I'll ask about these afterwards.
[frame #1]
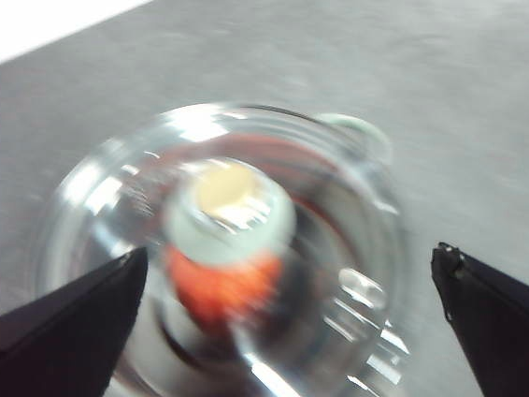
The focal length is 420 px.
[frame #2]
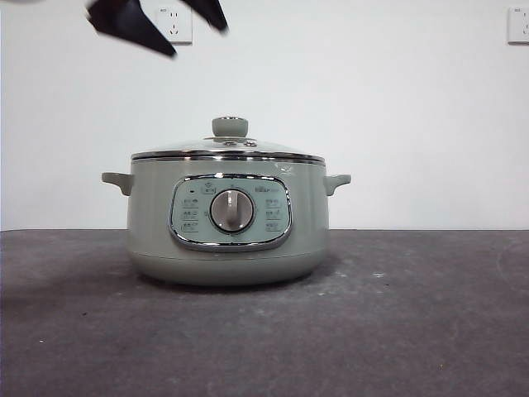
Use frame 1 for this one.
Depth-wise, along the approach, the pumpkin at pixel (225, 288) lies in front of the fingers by 0.13 m.
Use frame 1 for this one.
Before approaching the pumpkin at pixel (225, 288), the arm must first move 0.05 m left and 0.10 m down.
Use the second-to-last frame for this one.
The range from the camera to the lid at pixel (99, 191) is 0.30 m.
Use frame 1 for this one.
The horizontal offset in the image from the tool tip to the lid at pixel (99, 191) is 0.14 m left.
